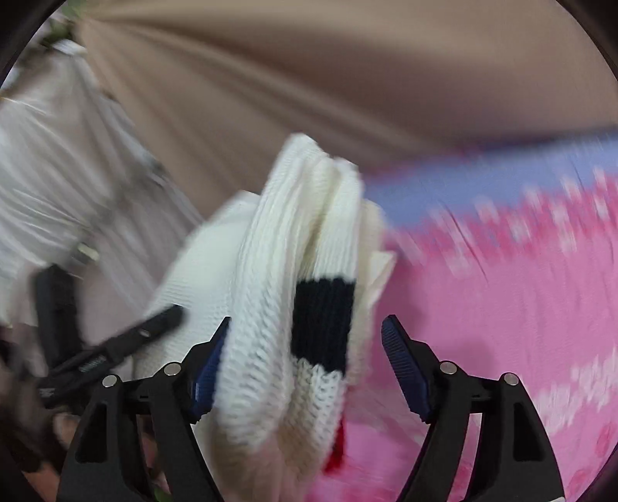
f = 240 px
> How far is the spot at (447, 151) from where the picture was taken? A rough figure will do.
About 47 centimetres.
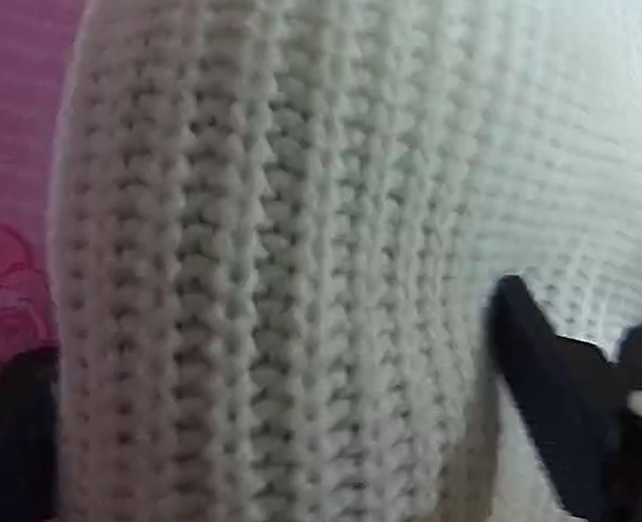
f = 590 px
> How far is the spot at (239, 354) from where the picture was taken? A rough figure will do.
About 8 centimetres.
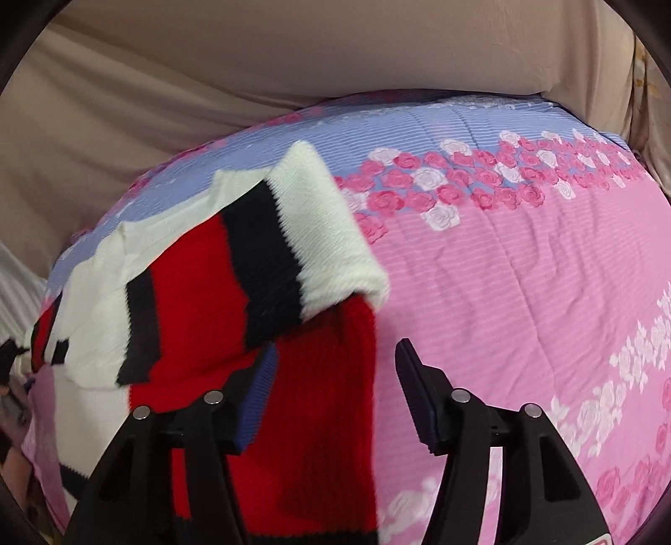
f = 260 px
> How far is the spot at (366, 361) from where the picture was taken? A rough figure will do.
About 14 centimetres.
